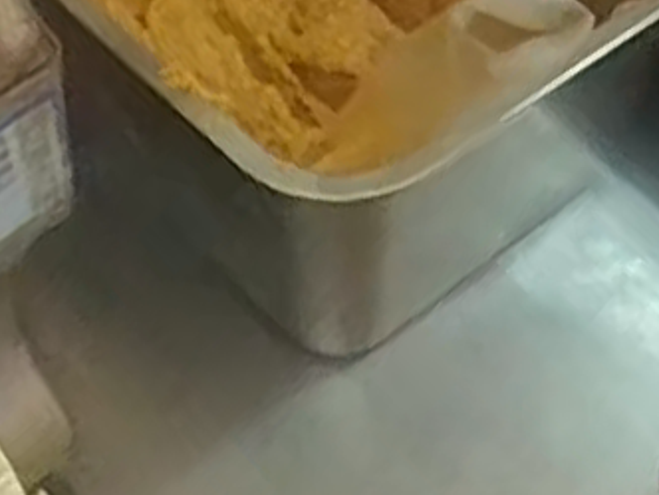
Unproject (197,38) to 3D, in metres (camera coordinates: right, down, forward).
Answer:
(-0.063, -0.101, 0.622)

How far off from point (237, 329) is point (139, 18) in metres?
0.155

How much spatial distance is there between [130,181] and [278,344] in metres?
0.105

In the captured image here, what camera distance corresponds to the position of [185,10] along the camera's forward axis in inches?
24.52

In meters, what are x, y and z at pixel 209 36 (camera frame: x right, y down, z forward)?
(-0.058, -0.103, 0.626)

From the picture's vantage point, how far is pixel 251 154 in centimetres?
48.0

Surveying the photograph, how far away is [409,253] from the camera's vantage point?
572 mm

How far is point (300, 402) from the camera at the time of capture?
2.019ft

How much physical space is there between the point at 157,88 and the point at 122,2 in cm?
13.3

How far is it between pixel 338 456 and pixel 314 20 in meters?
0.220

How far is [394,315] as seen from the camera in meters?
0.580

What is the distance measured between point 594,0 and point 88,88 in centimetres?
25.9

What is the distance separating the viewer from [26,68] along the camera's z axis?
36.7 cm

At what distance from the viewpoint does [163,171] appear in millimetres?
614

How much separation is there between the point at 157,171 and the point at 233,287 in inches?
2.57

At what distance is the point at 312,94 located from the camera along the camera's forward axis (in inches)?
25.34

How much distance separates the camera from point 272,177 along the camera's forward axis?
0.476m

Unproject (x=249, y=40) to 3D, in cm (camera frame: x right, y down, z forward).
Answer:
(-4.0, -10.4, 64.5)
